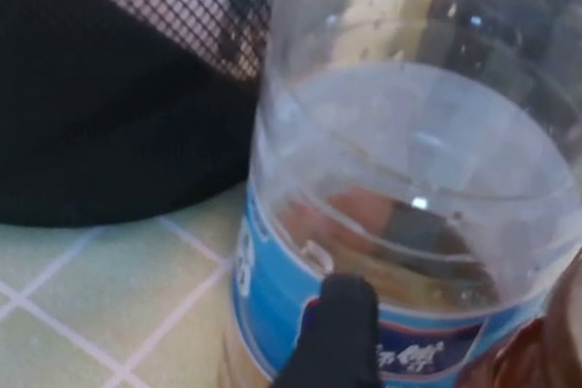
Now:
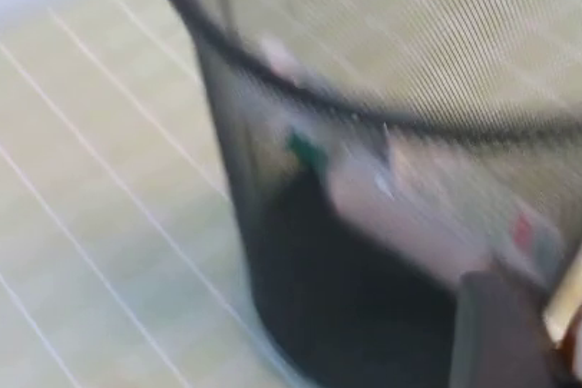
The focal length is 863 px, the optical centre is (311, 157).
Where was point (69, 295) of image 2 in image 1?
out of view
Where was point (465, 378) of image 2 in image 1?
on the gripper
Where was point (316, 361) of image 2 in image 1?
out of view
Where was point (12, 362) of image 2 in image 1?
out of view
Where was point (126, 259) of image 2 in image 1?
out of view
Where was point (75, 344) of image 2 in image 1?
out of view
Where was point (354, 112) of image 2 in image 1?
out of view
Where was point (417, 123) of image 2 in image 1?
out of view
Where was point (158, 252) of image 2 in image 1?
out of view
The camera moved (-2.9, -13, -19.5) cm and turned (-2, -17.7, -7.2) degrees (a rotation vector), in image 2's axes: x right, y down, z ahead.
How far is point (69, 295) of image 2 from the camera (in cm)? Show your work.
Match in image 1: out of view, so can't triangulate
Depth ≈ 53.1 cm
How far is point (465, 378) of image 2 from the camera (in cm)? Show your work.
Match in image 1: it moves with the camera, so can't triangulate
Depth ≈ 8.2 cm
